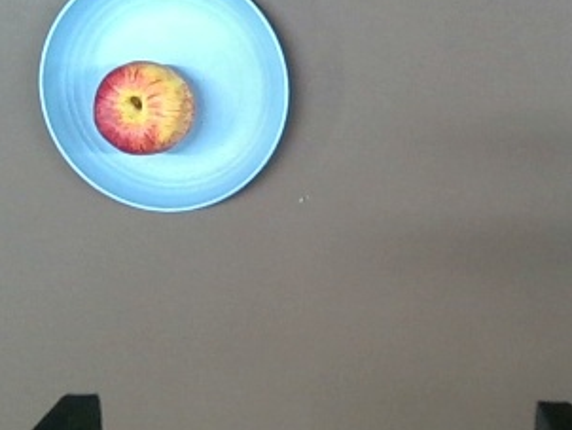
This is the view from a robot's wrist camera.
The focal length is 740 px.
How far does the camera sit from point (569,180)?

60.3 cm.

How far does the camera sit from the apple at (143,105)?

55.9 cm.

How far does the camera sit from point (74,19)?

59.1 cm.

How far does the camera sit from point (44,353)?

68.5 cm.

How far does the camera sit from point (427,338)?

64.9 cm.

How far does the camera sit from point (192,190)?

62.0 cm.

